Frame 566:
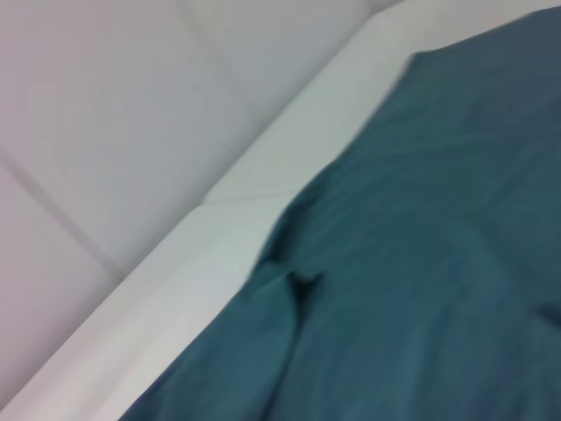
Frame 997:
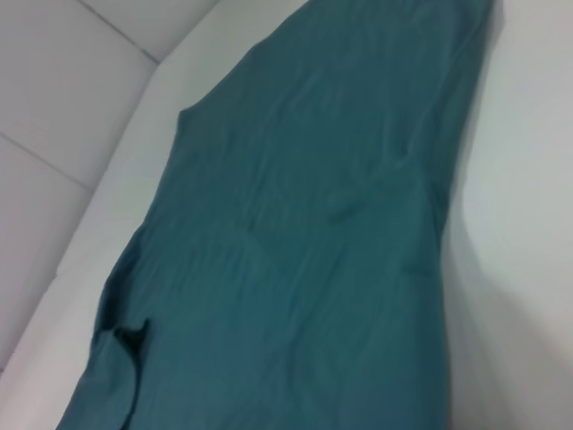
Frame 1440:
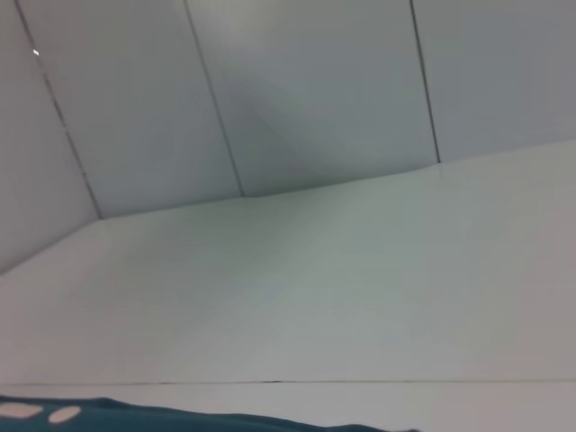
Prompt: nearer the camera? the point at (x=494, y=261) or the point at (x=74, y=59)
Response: point at (x=494, y=261)

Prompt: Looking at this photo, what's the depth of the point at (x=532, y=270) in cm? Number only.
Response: 52.6

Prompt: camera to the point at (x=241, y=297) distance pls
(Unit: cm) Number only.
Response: 63.8

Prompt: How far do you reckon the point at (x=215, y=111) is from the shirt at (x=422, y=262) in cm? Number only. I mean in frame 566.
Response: 64.6

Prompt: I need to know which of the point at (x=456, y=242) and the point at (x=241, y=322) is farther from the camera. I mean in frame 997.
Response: point at (x=241, y=322)

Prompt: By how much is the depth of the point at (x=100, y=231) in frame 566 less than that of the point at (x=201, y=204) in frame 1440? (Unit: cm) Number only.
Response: 26.3

